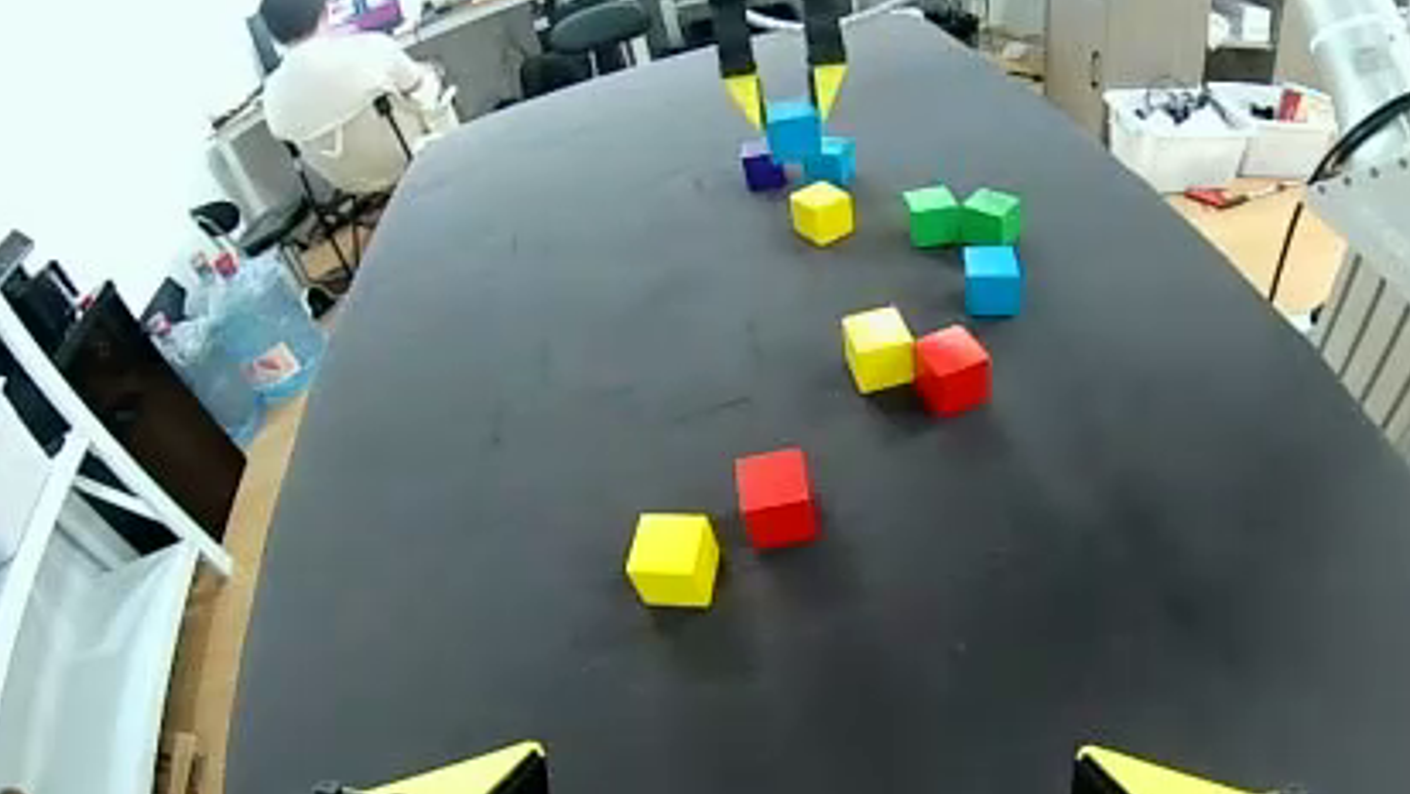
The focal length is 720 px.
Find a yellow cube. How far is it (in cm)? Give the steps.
Position in the image: (679, 549)
Edges: (627, 561), (716, 561)
Apparent size = 716 - 627 = 89 px
Physical size: about 3.8 cm
Depth = focal length * physical size / apparent size = 720 * 3.8 / 89 = 30.7 cm
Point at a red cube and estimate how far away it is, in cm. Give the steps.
Position in the image: (768, 480)
Edges: (767, 452), (786, 546)
Apparent size = sqrt((786 - 767)^2 + (546 - 452)^2) = 96 px
Physical size: about 4.3 cm
Depth = focal length * physical size / apparent size = 720 * 4.3 / 96 = 32.2 cm
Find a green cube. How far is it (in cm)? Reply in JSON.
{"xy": [936, 220], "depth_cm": 44.3}
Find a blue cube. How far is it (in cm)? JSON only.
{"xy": [990, 265], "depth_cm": 39.2}
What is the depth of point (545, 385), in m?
0.43
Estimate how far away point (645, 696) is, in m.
0.29
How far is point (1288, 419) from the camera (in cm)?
33.6
